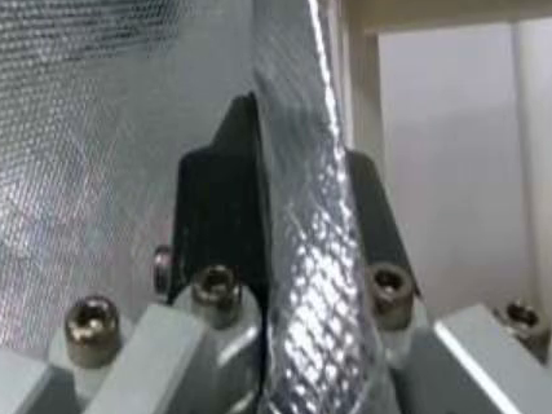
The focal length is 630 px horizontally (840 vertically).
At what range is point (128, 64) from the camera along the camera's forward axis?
6.56 inches

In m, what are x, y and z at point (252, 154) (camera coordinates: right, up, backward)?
(-0.005, 0.008, -0.124)

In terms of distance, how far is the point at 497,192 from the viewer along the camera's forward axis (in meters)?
1.494

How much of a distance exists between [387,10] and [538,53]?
0.810 meters

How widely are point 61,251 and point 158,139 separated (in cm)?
3.6

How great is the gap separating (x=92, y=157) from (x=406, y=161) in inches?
51.61

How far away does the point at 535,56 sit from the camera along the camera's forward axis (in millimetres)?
1393

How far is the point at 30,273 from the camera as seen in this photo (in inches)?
6.60

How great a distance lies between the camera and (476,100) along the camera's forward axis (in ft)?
4.744

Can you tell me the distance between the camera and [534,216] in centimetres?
148.9

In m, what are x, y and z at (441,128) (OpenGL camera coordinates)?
(0.367, 0.135, -1.439)

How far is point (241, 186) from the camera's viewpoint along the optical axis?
11.8cm

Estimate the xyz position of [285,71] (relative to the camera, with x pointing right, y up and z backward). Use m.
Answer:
(0.002, 0.020, -0.125)

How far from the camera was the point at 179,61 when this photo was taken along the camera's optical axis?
0.546 ft

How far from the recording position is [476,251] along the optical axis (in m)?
1.503
